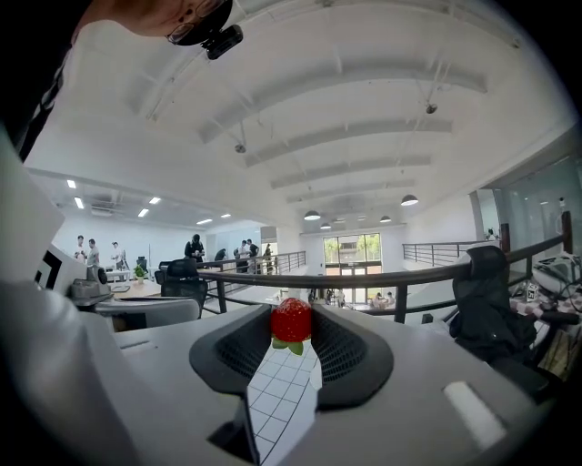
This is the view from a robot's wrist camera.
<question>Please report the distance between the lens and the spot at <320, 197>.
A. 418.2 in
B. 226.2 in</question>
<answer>B</answer>
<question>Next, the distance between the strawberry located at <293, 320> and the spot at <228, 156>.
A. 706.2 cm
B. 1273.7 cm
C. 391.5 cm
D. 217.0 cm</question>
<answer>C</answer>
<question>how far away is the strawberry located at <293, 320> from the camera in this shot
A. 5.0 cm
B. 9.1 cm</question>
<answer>B</answer>
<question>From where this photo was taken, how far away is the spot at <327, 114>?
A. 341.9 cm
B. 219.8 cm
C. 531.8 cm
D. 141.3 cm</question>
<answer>B</answer>
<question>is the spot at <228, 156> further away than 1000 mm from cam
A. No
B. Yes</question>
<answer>B</answer>
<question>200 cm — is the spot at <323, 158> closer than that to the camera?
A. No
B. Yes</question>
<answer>A</answer>
